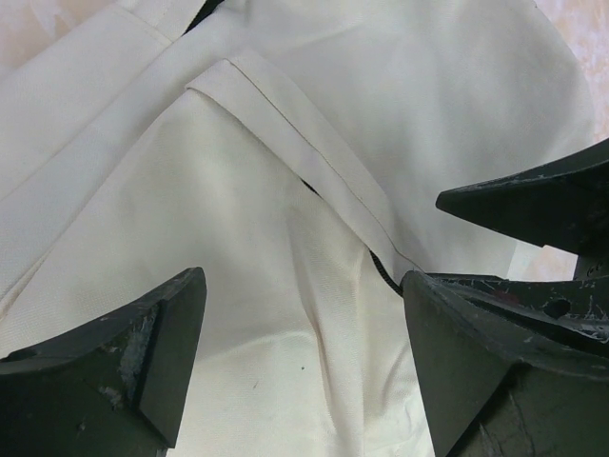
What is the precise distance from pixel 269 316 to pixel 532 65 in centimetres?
23.1

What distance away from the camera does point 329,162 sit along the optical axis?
0.20m

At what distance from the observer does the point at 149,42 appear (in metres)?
0.20

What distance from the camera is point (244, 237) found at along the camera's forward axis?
190 millimetres

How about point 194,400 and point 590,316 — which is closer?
point 590,316

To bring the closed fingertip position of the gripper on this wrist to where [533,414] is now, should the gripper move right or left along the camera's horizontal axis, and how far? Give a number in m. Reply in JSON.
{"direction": "right", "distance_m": 0.037}

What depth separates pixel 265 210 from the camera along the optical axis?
0.629 ft

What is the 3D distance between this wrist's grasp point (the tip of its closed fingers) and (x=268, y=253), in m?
0.05

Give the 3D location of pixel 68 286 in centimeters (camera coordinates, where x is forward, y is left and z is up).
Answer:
(15.8, 9.2, -2.2)

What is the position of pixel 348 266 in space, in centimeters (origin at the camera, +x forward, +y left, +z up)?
(21.0, -2.2, -1.9)

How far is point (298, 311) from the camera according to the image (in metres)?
0.20

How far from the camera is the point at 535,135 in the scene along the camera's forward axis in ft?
0.88

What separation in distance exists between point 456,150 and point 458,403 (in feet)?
0.66

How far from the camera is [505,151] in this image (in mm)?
269

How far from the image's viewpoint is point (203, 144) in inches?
7.08

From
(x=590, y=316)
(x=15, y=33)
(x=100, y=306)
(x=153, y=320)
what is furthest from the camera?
(x=15, y=33)

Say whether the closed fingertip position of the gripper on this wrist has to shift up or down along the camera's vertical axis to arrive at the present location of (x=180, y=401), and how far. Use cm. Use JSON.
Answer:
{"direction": "down", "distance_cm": 3.2}

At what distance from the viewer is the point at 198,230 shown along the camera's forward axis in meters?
0.18

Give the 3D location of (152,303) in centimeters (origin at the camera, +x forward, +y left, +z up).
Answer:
(10.7, 4.0, -1.9)

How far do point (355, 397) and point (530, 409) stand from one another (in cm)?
16.2

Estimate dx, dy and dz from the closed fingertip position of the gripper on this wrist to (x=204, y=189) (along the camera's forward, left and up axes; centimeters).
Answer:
(3.2, 4.3, 3.6)

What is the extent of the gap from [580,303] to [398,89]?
6.30 inches

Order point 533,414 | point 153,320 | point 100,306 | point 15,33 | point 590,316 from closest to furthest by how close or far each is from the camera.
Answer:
1. point 533,414
2. point 153,320
3. point 590,316
4. point 100,306
5. point 15,33

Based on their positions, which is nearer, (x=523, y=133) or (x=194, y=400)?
(x=194, y=400)

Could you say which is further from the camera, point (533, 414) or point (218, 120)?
point (218, 120)

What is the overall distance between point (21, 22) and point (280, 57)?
0.17m

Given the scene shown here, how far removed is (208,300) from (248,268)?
0.02 meters
